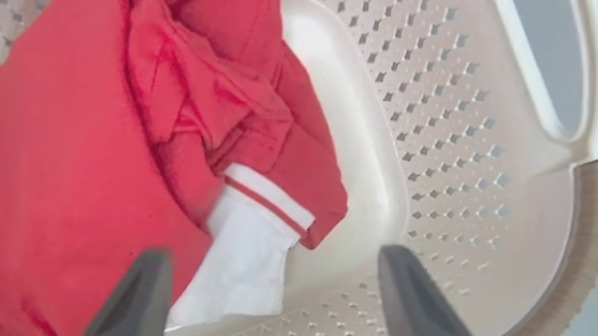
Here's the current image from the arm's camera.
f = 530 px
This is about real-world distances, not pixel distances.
From the spot at (330, 16) to the spot at (353, 286) it is 171 mm.
The distance between the camera and the spot at (353, 286) comes out to 331 mm.
The distance from the camera to the spot at (424, 22) is 295 mm.
In terms of distance to the camera, between the spot at (543, 13) and the spot at (489, 310) the larger belongs to the spot at (543, 13).
The distance between the camera and the spot at (563, 83) comes out to 364 mm.
From the lens, the spot at (280, 322) is about 317 mm away.
